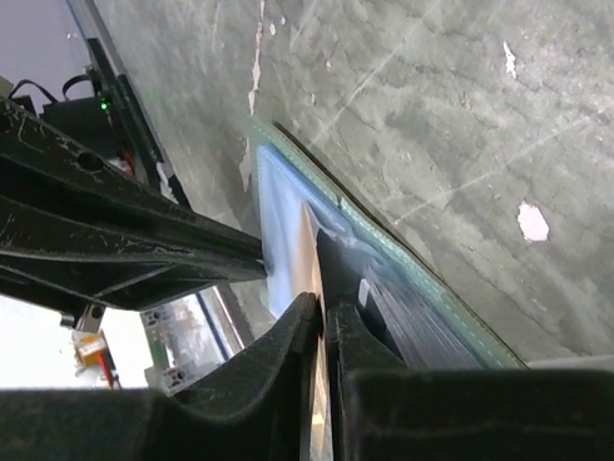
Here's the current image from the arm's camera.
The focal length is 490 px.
Prompt: How far is point (x=239, y=239) from where the picture was taken?
Response: 21.0 cm

Prompt: Depth estimate for point (x=546, y=253), please.
Response: 8.9 cm

Prompt: For this image, determine the depth of point (x=179, y=365).
Response: 84.4 cm

Prompt: What's the depth to point (x=288, y=165)?
Response: 17.1 cm

Prompt: If you measured from the camera, would point (x=360, y=360) or point (x=238, y=258) be closer?
Response: Point (x=360, y=360)

